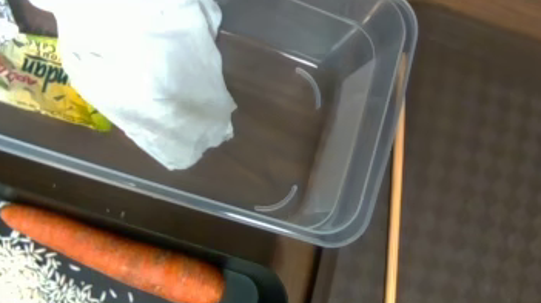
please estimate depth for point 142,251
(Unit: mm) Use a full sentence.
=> Point 142,251 has a depth from the camera of 282mm.
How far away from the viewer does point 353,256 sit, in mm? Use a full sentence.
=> The distance between the lens and point 353,256 is 326mm.
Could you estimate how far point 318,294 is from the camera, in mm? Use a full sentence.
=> The range from the camera to point 318,294 is 318mm.
